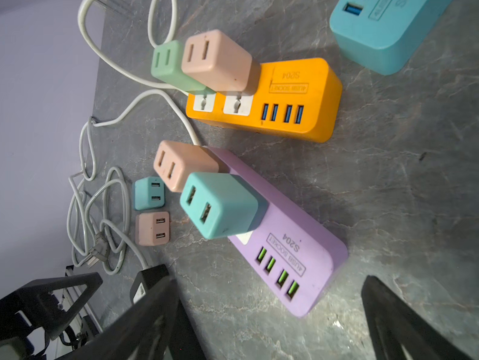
> Which would survive longer if the image were gradually cropped from the left: the teal plug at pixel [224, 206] or the lilac plastic power strip?
the lilac plastic power strip
> Suppose the frame gets spun around a half turn. Would the lilac plastic power strip then be to the left or right of the teal plug?
left
